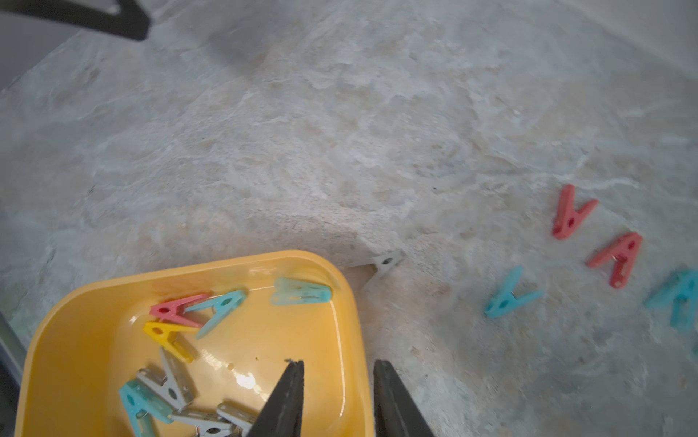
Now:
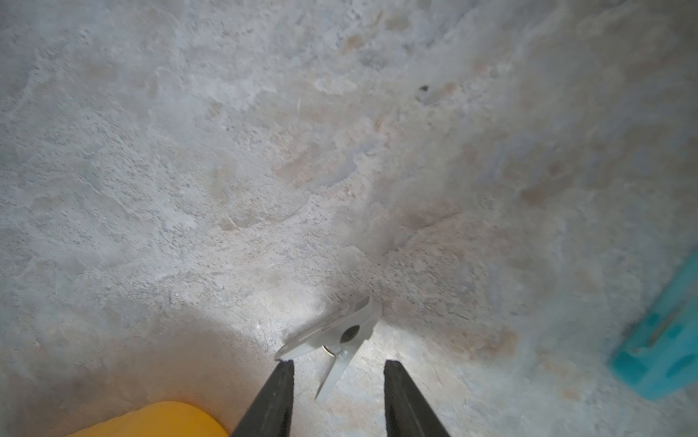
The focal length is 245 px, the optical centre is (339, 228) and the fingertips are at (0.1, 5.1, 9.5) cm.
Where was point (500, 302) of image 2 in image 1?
[447, 272]
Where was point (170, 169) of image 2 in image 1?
[325, 174]
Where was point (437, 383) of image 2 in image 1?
[415, 304]
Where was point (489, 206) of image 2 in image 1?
[448, 233]
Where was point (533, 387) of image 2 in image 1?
[454, 315]
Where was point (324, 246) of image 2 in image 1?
[382, 227]
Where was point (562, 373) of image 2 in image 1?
[466, 310]
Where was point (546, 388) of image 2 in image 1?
[460, 317]
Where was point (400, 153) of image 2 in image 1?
[422, 204]
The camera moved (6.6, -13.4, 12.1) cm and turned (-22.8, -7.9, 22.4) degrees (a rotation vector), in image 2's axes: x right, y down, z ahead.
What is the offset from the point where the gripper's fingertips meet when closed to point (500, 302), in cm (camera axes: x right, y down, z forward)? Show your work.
Same point in image 1: (447, 272)
Lens distortion: small
Corrected for the turn = (447, 272) rotated by (22.8, 7.9, -22.4) degrees = (486, 117)
Disparity in y = 117 - 302 = -185 px
Pixels from centre = 117 - 228 = -111 px
Depth = (focal length · move down - pixels from centre · move ahead) / disparity = (245 · (-13.4) - (-111) · 12.1) / (-185) = (-3283 - (-1343.1)) / (-185) = -1939.9 / (-185) = 10.5 cm
Right of the camera ≈ 6.9 cm
Down from the camera ≈ 2.9 cm
From the fingertips = (right, down, depth) - fingertips = (6.9, 2.9, 10.5) - (0.1, 5.1, 9.5) = (6.8, -2.2, 1.0) cm
Would closing now pinch that exact spot? no
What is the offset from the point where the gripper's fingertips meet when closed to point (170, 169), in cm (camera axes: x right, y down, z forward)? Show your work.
Same point in image 1: (325, 174)
Lens distortion: small
Corrected for the turn = (325, 174) rotated by (22.8, 7.9, -22.4) degrees = (314, 63)
Disparity in x = 314 - 170 = 144 px
Pixels from centre = 314 - 339 = -25 px
Depth = (focal length · move right - pixels from centre · move ahead) / disparity = (245 · 6.6 - (-25) · 12.1) / 144 = (1617 - (-302.5)) / 144 = 1919.5 / 144 = 13.3 cm
Right of the camera ≈ -9.2 cm
Down from the camera ≈ -3.0 cm
From the fingertips = (right, down, depth) - fingertips = (-9.2, -3.0, 13.3) - (0.1, 5.1, 9.5) = (-9.3, -8.1, 3.8) cm
Would closing now pinch that exact spot? no
